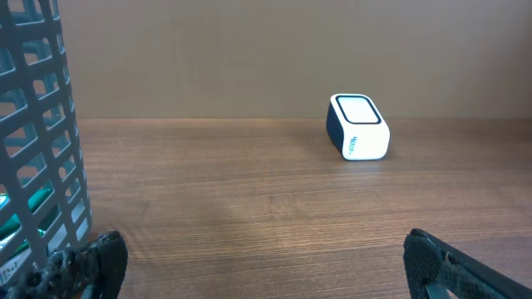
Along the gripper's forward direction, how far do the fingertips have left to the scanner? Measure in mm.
Approximately 375 millimetres.
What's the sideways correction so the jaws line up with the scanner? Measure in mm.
Right: 162 millimetres.
